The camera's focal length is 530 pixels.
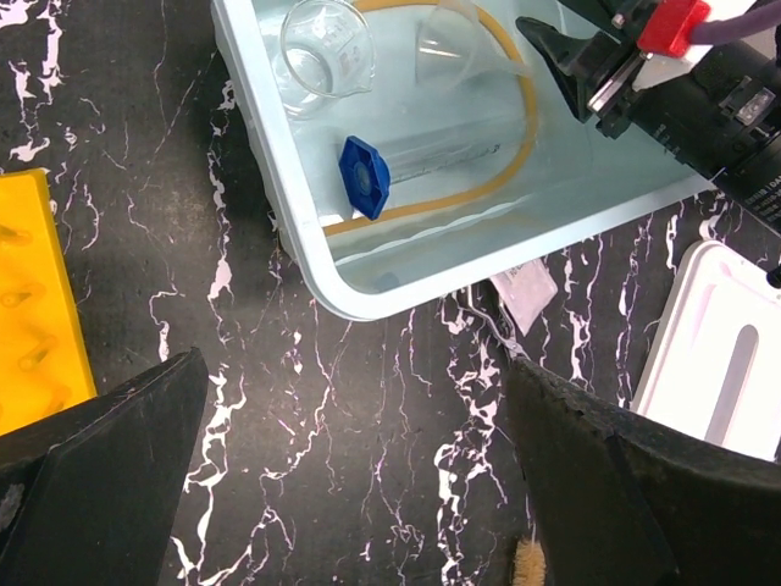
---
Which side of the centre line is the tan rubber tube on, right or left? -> Right
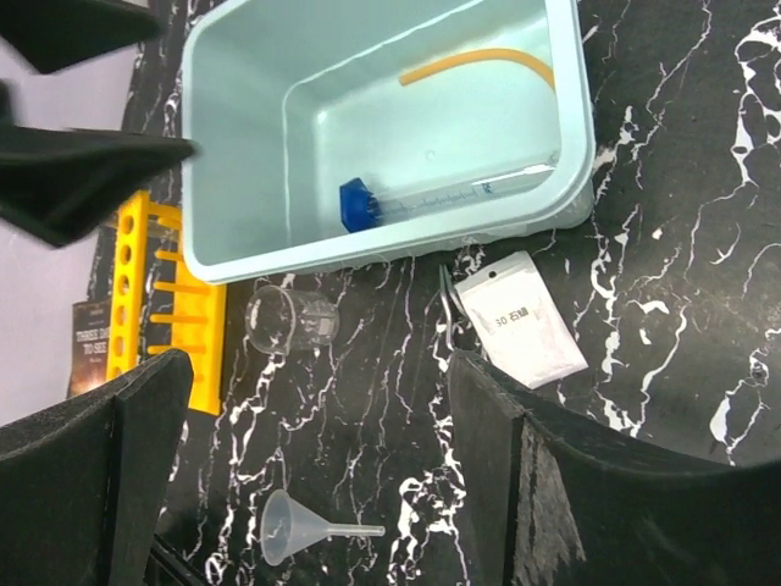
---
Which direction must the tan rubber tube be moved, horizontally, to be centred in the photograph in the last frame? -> Left
